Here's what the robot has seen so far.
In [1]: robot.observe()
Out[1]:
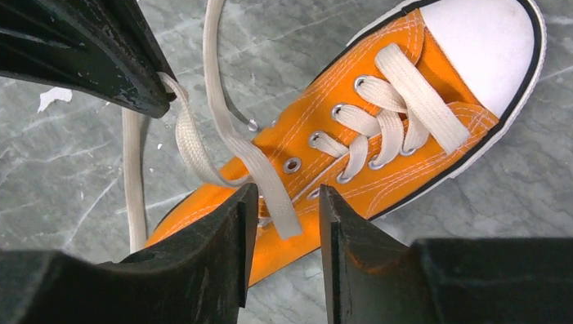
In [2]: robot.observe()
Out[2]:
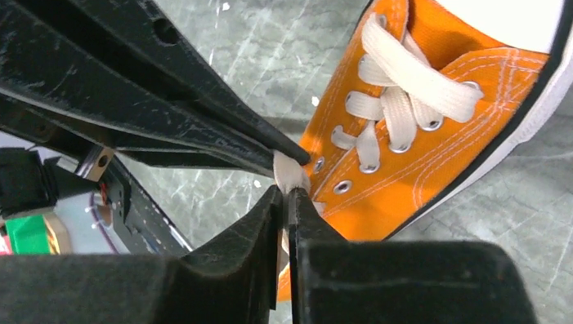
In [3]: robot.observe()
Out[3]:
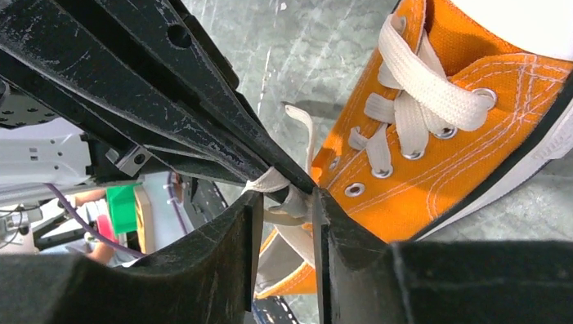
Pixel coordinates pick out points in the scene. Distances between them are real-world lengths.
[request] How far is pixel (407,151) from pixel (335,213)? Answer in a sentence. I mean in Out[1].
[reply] The Euclidean distance from pixel (407,151) to pixel (335,213) measures 7.5 cm.
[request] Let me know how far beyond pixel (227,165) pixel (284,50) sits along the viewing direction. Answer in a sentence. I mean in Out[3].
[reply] Measured from the camera, pixel (284,50) sits behind pixel (227,165) by 15.1 cm.
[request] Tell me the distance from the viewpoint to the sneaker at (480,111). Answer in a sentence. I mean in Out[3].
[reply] Measured from the camera, the sneaker at (480,111) is 10.9 cm away.
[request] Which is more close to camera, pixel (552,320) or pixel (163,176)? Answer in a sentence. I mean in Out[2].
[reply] Out of pixel (552,320) and pixel (163,176), closest to the camera is pixel (552,320).
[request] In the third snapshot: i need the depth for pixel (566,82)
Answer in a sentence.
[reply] Pixel (566,82) sits 10.5 cm from the camera.
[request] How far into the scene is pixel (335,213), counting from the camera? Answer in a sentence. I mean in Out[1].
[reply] The distance from the camera to pixel (335,213) is 10.6 cm.
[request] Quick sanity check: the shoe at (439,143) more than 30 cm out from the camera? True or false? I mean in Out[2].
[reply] False.
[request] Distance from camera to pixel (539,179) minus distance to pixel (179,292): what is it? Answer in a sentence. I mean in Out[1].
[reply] Behind pixel (179,292), at a greater camera distance, sits pixel (539,179), by 13.2 cm.
